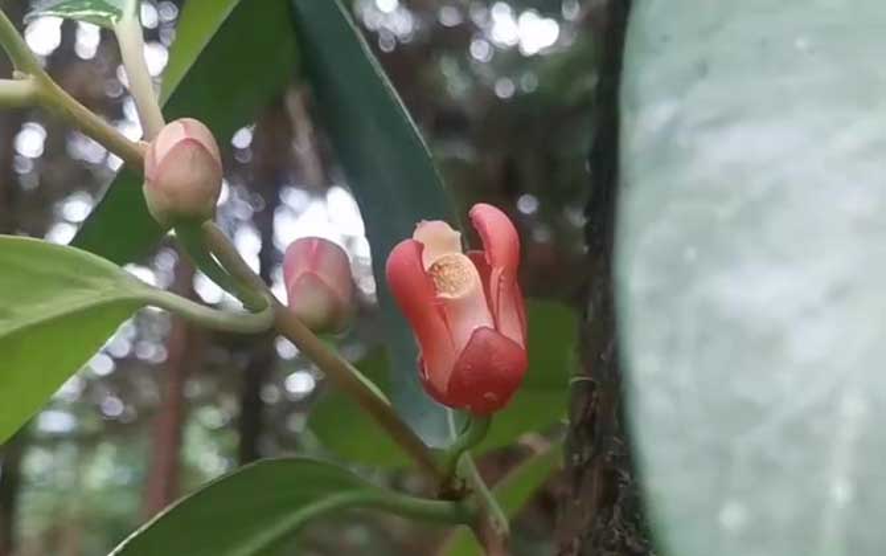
the plant stem at (325, 358) depth estimate (m): 0.18
the green leaf at (505, 424) camera depth (m): 0.24
point (697, 404) depth value (m): 0.12
point (24, 264) vs point (885, 298) nearer camera: point (885, 298)
dist the green leaf at (505, 424) to point (885, 298) (m): 0.13
point (831, 113) range from camera (m): 0.13
point-to-point distance point (831, 113)–the plant stem at (325, 358) (m): 0.07
